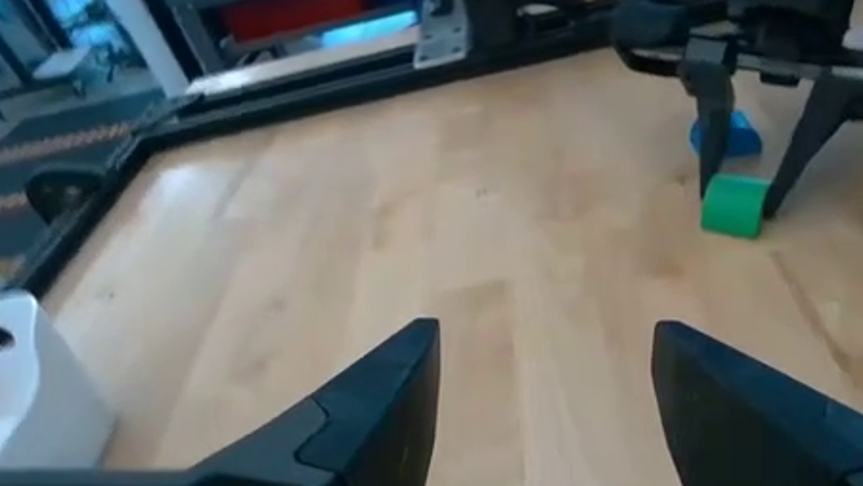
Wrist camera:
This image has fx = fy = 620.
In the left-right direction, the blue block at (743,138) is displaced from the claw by 148 mm right.
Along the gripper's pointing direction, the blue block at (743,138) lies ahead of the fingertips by 294 mm.
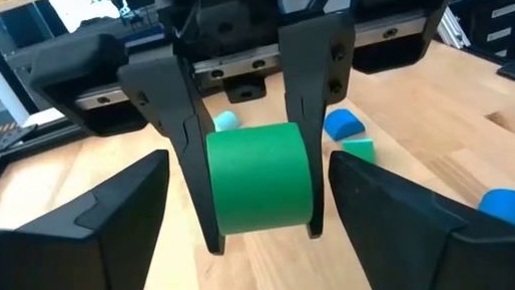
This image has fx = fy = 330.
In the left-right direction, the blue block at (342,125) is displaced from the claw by 126 mm right.
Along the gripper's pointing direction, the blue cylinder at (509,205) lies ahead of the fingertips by 103 mm.
